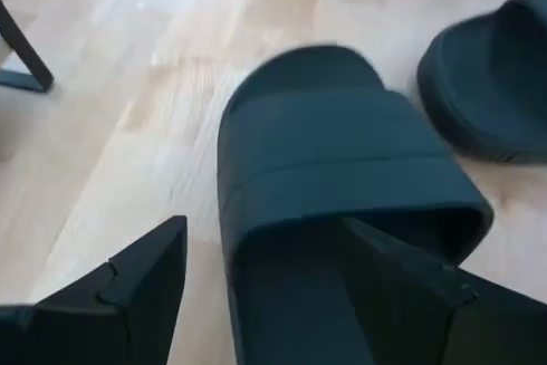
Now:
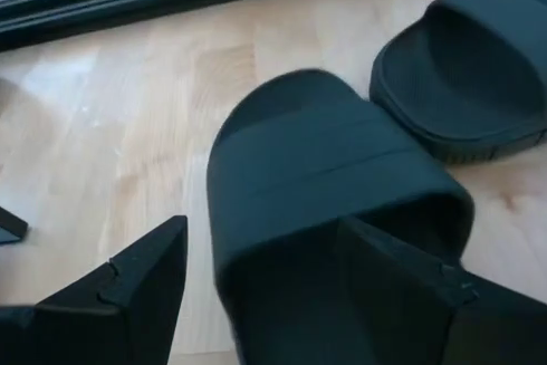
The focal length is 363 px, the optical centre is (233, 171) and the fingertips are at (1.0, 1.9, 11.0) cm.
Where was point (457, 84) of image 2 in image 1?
[503, 85]
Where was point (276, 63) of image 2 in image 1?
[339, 9]
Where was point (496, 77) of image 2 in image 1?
[544, 89]
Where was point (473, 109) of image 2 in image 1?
[511, 112]
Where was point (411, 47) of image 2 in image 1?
[472, 37]
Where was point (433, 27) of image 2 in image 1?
[502, 23]
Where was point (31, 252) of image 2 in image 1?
[52, 107]
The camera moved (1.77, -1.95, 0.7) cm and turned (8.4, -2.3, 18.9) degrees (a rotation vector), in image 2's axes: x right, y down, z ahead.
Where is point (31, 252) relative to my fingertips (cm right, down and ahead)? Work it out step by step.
In image 1: (52, 107)
Lens distortion: small
Corrected for the turn = (52, 107) rotated by (-8.4, 2.3, -18.9) degrees = (68, 219)
Shift in x = 68 - 31 = 37 px
Pixels from centre = 68 - 233 = -165 px
Depth = (focal length * move right - pixels from centre * move ahead) / shift = (363 * 1.77 - (-165) * 0.7) / 37 = (642.51 - (-115.5)) / 37 = 758.01 / 37 = 20.5 cm
Right of the camera = (x - centre x) * depth / focal length = (31 - 233) * 20.5 / 363 = -11.4 cm
Down from the camera = (y - centre y) * depth / focal length = (252 - 171) * 20.5 / 363 = 4.6 cm
From the fingertips = (right, down, depth) - fingertips = (-11.4, 4.6, 20.5) - (1.0, 1.9, 11.0) = (-12.4, 2.7, 9.5) cm
Between the fingers? no
